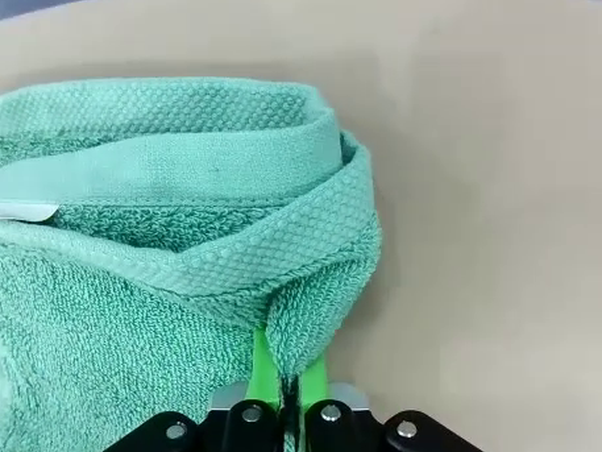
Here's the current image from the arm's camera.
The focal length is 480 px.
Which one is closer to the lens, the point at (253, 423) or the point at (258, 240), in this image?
point at (253, 423)
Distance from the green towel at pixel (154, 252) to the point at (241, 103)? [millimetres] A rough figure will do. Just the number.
50
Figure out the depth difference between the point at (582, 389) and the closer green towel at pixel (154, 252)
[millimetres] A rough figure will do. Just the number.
23
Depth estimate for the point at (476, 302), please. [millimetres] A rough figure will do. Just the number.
152
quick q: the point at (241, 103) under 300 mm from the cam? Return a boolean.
True
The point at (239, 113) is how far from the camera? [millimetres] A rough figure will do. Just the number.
138
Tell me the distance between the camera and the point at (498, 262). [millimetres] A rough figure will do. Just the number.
149
